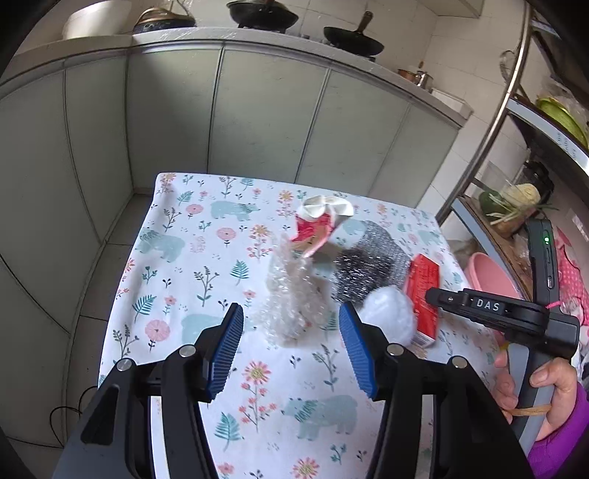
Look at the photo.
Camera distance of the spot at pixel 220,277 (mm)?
219 millimeters
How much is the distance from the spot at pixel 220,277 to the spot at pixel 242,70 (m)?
0.773 meters
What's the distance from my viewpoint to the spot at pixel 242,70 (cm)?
60.3 centimeters
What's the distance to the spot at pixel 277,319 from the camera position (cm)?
19.5 centimeters
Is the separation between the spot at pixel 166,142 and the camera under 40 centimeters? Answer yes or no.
no
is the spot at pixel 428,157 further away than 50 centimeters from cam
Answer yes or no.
yes
